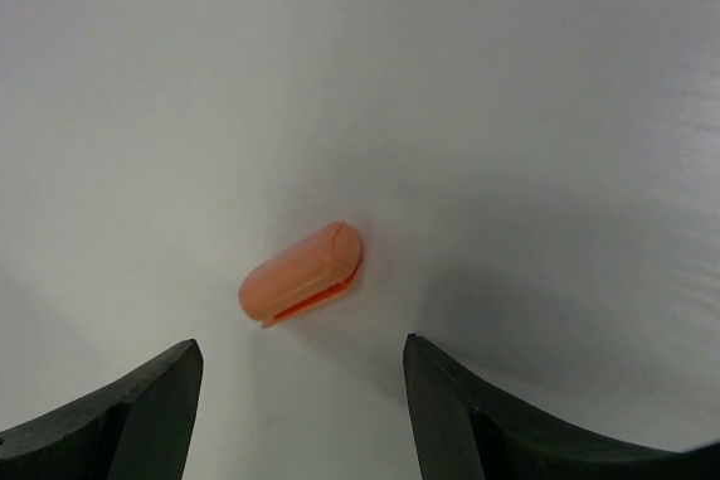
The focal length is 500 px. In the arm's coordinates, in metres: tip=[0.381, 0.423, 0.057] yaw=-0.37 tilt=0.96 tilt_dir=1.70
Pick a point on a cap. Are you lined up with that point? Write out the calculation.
Cap: at (301, 272)
Where the gripper would land if lowered straight down: (340, 336)
Error right in the image ≈ -0.006 m
Error up in the image ≈ 0.022 m
Image right, in the arm's axes = (cos(yaw), sin(yaw)) = (cos(-0.37), sin(-0.37)) = (0.932, -0.362)
Image up, in the arm's axes = (-sin(yaw), cos(yaw)) = (0.362, 0.932)
Move = error right × image right + error up × image up = -0.006 × (0.932, -0.362) + 0.022 × (0.362, 0.932) = (0.002, 0.023) m
Target = tip + move = (0.381, 0.423) + (0.002, 0.023) = (0.383, 0.446) m
Distance to move = √(0.002² + 0.023²) = 0.023 m
Lined up (within 0.02 m)? 0.023 ≥ 0.02, so no
